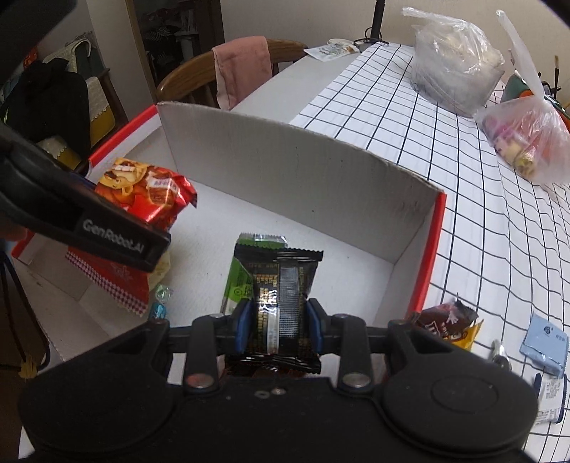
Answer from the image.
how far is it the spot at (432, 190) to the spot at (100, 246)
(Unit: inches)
7.5 in

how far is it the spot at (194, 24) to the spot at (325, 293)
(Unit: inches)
118.0 in

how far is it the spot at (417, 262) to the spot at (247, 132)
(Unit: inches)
6.6 in

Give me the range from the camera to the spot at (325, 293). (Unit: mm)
233 mm

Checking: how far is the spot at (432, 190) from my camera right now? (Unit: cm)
15.7 cm

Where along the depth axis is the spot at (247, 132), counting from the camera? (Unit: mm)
211 mm

